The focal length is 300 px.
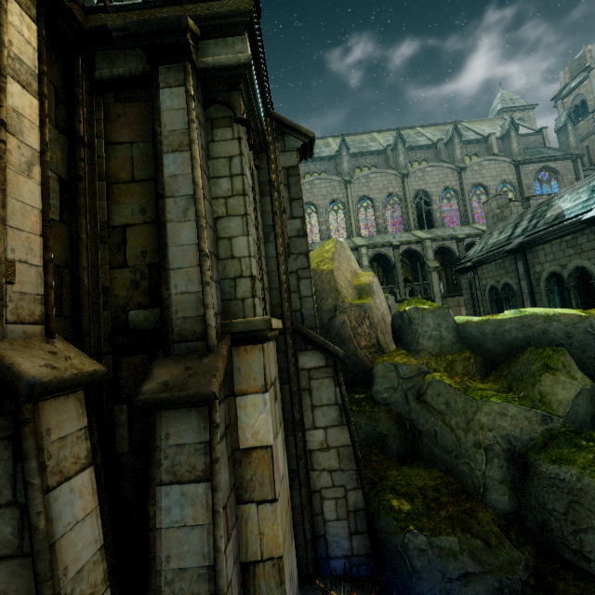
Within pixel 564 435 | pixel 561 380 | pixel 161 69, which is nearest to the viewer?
pixel 161 69

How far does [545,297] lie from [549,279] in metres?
0.79

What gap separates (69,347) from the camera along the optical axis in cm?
297

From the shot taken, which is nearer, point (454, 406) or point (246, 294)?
point (246, 294)

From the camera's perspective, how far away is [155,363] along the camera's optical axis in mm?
3311

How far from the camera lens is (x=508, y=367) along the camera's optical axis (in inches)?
226

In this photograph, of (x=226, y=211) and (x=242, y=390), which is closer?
(x=242, y=390)

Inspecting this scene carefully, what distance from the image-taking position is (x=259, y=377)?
3.67 m

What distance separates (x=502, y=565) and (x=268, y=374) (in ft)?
13.6

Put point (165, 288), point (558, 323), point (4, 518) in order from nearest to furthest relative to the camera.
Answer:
point (4, 518), point (165, 288), point (558, 323)

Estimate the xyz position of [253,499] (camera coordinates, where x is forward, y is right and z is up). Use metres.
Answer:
(3.53, -0.52, -2.40)

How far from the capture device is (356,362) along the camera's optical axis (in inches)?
321

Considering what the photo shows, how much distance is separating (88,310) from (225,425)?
2.16 m

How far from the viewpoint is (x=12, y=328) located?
257 centimetres

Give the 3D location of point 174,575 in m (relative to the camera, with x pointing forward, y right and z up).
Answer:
(2.75, -1.14, -2.57)

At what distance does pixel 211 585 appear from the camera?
8.94ft

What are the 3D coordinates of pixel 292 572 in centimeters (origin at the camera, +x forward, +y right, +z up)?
(416, -7, -384)

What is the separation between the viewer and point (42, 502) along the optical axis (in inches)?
87.8

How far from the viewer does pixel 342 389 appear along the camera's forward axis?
5246 millimetres

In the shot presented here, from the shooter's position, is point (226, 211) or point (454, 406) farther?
point (454, 406)

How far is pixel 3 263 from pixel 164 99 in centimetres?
265

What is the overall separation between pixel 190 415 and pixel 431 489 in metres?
4.32

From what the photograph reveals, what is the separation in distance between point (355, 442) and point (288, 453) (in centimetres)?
117
